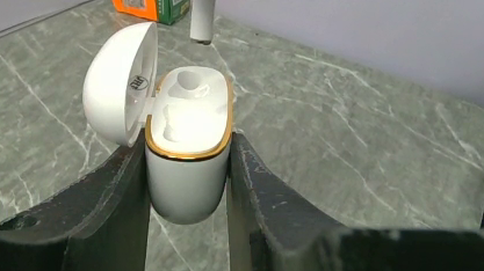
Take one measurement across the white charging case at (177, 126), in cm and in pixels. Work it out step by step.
Physical size ≈ 5.3 cm
Endpoints: (109, 38), (223, 185)
Size in pixels = sqrt((223 - 109)^2 + (185 - 38)^2) = 186 px
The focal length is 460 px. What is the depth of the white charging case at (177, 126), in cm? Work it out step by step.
Depth = focal length * physical size / size in pixels = 460 * 5.3 / 186 = 13.1 cm
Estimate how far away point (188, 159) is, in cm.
11.3
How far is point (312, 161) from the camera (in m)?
0.533
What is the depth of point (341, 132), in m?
0.581
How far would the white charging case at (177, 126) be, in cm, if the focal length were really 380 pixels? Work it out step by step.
Depth = focal length * physical size / size in pixels = 380 * 5.3 / 186 = 10.8 cm
